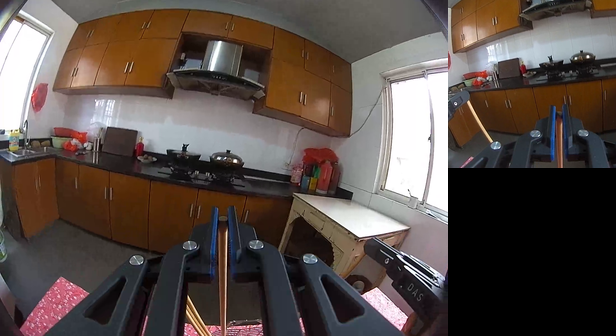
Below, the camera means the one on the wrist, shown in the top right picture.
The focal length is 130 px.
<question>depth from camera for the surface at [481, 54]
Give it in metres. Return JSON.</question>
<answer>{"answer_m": 2.23}</answer>
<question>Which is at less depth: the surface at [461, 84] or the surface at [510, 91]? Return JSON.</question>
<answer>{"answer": "surface at [510, 91]"}</answer>
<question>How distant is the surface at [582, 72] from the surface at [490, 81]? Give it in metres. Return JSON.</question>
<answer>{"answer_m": 1.48}</answer>
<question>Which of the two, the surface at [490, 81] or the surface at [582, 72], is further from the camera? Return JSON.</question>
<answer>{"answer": "surface at [490, 81]"}</answer>
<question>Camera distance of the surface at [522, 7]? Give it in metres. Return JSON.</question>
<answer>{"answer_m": 1.46}</answer>
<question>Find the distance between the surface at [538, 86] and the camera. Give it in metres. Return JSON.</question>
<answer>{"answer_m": 1.36}</answer>
